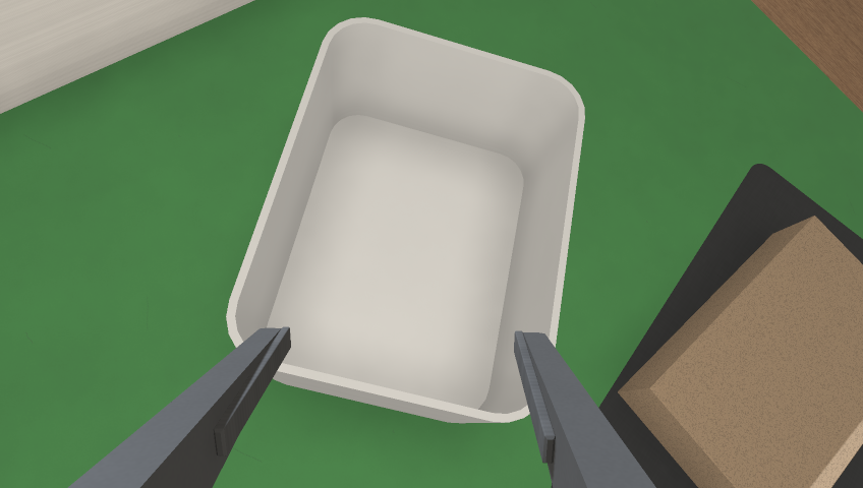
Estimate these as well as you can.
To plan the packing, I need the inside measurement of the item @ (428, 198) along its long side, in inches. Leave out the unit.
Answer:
7.6
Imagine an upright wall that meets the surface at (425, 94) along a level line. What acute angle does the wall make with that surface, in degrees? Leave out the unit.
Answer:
0
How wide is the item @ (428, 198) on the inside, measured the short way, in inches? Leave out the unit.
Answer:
5.8
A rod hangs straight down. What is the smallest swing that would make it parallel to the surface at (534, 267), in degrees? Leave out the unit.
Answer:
0
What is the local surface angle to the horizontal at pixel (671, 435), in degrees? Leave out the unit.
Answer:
90
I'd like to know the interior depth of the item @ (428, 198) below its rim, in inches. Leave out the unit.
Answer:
3.8
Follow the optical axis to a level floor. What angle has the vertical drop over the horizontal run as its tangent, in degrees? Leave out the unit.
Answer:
69
